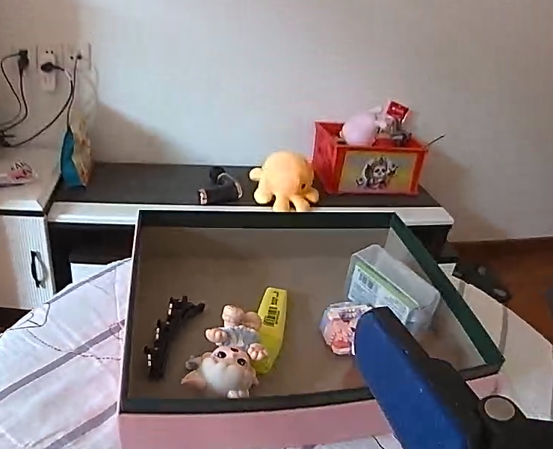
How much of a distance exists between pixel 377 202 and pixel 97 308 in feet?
3.678

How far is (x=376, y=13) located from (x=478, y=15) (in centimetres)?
44.9

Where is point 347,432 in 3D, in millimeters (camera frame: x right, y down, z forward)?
(57, 147, 304)

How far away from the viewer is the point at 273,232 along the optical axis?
19.04 inches

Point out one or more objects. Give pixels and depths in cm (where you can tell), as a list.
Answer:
- pink-sided open box (246, 427): 27.7 cm
- pig figurine (229, 355): 31.9 cm
- red box (369, 158): 138.9 cm
- low cabinet (320, 213)
- black hair clip (167, 332): 36.3 cm
- yellow plush octopus (284, 181): 126.7 cm

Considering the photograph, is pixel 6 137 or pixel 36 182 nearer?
pixel 36 182

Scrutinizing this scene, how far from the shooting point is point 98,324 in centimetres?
37.2

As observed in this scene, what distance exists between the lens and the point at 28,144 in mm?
1287

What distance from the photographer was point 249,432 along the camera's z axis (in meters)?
0.280

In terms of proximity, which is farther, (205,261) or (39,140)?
(39,140)

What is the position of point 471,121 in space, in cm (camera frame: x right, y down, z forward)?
(78.5, -37.4, 167.2)

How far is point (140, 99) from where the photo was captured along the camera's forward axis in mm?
1346

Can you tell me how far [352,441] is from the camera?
311mm

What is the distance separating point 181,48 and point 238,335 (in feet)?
3.848

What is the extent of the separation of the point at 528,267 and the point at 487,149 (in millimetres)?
650

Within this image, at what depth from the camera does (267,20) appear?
132.4 cm

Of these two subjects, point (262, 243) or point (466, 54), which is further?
point (466, 54)

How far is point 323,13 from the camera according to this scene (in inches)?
53.26
